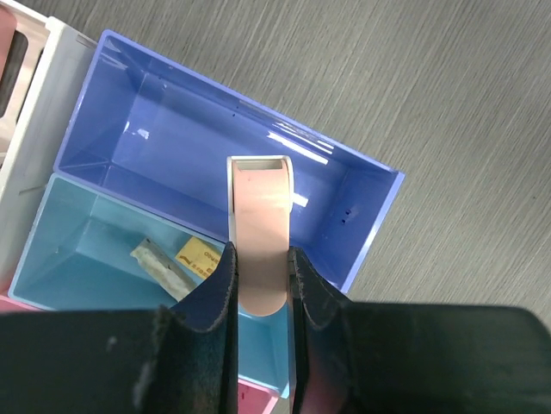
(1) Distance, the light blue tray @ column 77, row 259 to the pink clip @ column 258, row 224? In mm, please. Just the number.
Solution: 171
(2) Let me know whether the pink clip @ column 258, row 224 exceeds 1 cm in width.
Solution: Yes.
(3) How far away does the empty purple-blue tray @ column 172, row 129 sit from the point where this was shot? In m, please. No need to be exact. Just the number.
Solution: 0.24
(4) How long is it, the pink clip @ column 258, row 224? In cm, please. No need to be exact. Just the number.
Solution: 7
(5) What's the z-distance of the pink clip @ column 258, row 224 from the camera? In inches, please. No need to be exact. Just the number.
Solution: 5
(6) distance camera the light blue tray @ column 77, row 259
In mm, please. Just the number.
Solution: 236
